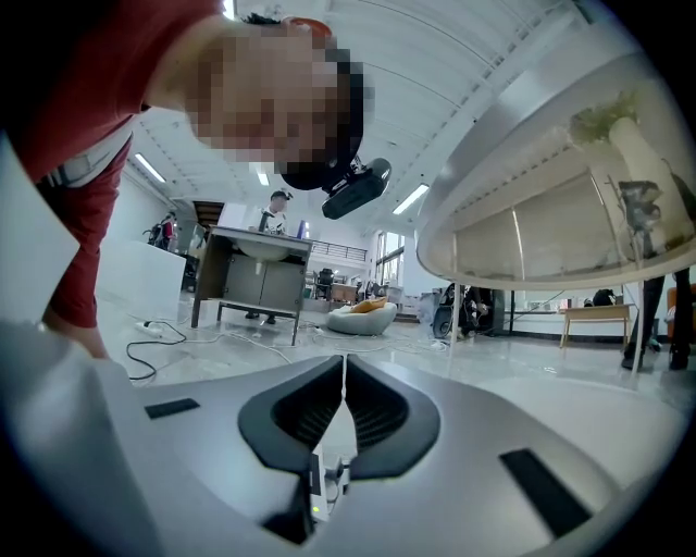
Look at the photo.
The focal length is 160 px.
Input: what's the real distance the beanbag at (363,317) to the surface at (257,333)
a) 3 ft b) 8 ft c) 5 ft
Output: a
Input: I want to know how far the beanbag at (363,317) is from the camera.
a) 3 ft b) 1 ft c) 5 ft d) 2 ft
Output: c
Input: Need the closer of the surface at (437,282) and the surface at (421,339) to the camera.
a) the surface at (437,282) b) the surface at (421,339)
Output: b
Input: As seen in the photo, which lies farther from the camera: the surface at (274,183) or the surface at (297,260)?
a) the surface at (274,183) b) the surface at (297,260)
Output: a
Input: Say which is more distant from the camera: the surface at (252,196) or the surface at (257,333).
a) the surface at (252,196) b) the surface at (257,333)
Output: a
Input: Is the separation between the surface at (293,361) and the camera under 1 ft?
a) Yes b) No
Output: b
